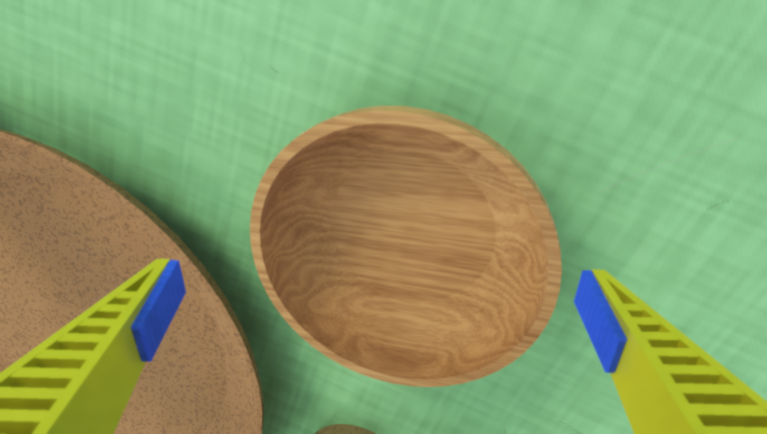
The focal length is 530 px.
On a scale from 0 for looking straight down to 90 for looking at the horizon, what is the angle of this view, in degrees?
31
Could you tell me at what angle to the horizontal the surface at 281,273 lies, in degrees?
79
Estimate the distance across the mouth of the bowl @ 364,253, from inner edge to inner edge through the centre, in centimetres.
9.1
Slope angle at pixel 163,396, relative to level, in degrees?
0
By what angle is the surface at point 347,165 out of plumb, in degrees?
61
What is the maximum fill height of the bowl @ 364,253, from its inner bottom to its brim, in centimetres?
2.3
